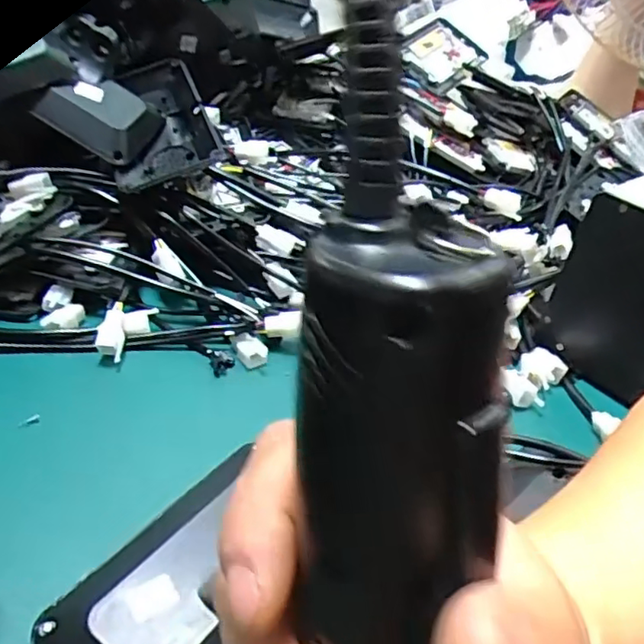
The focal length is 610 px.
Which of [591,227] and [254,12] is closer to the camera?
[591,227]

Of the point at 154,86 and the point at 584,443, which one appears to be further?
the point at 154,86

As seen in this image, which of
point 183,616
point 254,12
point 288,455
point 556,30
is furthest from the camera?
point 556,30

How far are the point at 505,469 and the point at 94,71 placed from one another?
45.3cm

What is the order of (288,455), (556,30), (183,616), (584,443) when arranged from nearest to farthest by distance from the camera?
1. (288,455)
2. (183,616)
3. (584,443)
4. (556,30)

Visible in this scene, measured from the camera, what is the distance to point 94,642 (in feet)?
0.86

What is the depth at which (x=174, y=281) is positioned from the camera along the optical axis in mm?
480

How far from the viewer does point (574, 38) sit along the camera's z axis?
0.90 metres

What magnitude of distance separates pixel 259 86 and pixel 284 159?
0.15 meters

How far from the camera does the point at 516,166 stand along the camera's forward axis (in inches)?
26.40

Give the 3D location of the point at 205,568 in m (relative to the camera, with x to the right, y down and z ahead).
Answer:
(-0.056, 0.118, 0.290)

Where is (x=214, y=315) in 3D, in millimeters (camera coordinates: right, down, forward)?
(-86, -5, 485)

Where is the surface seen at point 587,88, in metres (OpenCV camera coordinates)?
(0.350, -0.308, 0.798)

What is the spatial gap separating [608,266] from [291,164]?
0.31m

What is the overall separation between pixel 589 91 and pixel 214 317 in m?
0.62

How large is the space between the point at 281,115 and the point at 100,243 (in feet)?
0.95

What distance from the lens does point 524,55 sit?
92.4cm

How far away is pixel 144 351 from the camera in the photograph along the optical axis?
0.45 metres

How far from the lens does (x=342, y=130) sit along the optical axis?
26.67 inches

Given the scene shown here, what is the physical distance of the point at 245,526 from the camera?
5.03 inches

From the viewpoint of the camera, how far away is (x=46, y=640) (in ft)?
0.89
